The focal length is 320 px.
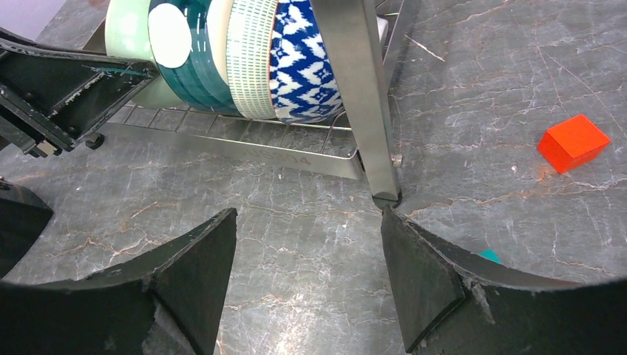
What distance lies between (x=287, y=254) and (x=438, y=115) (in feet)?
0.573

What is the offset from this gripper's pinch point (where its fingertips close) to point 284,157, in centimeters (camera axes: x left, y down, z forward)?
(1.8, -3.2, 7.6)

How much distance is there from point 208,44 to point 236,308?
198 millimetres

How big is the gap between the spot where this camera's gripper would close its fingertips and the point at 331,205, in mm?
121

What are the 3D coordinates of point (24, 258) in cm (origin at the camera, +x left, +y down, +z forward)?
(32.8, 9.1, 36.2)

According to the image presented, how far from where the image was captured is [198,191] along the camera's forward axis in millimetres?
322

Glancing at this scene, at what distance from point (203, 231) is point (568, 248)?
225 millimetres

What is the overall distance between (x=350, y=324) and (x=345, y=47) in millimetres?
185

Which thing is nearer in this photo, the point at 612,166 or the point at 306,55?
the point at 306,55

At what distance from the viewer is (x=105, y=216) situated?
35.0 centimetres

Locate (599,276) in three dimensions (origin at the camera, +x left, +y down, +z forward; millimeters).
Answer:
(-175, 60, 193)

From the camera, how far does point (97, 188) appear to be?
1.225 feet

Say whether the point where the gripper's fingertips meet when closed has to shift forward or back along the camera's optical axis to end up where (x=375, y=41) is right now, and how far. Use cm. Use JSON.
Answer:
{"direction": "back", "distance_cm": 3.0}

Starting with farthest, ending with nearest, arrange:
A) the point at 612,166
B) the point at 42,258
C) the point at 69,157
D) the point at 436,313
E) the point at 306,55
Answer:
1. the point at 69,157
2. the point at 42,258
3. the point at 612,166
4. the point at 306,55
5. the point at 436,313

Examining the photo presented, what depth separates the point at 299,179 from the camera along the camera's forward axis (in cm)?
29.0

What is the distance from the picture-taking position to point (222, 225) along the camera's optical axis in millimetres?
124

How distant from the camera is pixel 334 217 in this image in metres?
0.264

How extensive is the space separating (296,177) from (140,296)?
229 millimetres

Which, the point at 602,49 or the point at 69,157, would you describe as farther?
the point at 69,157

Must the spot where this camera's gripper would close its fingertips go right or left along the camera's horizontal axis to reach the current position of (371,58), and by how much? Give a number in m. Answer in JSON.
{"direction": "right", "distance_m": 0.024}

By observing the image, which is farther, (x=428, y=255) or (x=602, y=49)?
(x=602, y=49)

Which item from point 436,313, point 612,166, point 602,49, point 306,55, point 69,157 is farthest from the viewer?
point 69,157

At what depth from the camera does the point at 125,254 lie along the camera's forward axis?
31.8 cm

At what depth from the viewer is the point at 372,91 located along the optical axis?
13.9cm

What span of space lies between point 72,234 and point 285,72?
32.7cm

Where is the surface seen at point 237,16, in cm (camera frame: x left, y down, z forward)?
(4.5, -9.8, 19.2)

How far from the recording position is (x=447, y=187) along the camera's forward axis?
245 mm
